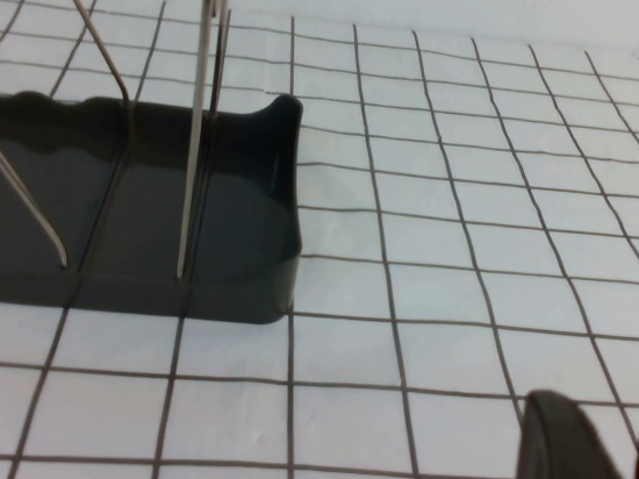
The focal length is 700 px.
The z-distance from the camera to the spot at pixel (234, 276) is 34 cm.
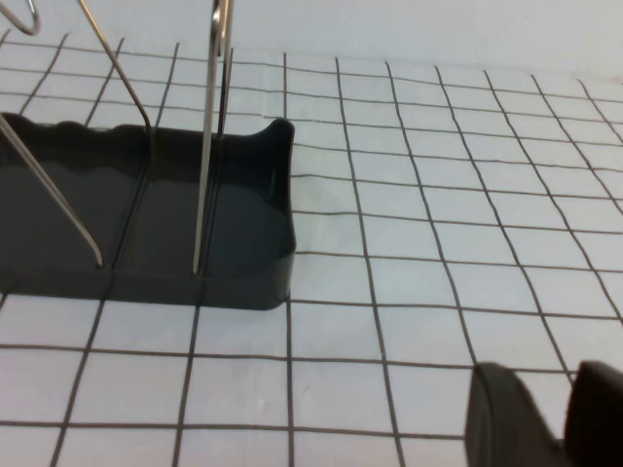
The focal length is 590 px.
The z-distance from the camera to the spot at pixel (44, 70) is 48 cm.
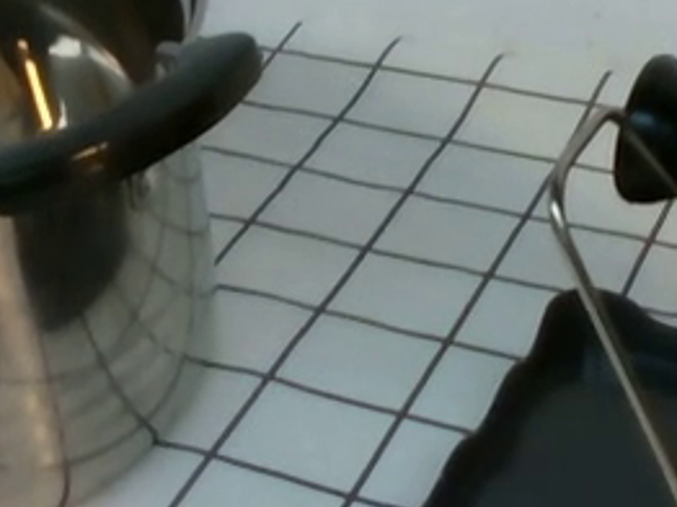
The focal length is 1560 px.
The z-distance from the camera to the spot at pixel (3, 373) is 43 cm.
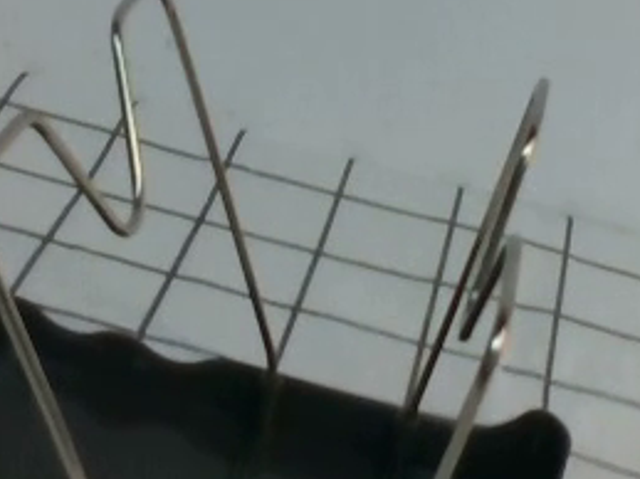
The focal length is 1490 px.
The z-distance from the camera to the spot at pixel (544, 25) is 60 cm.
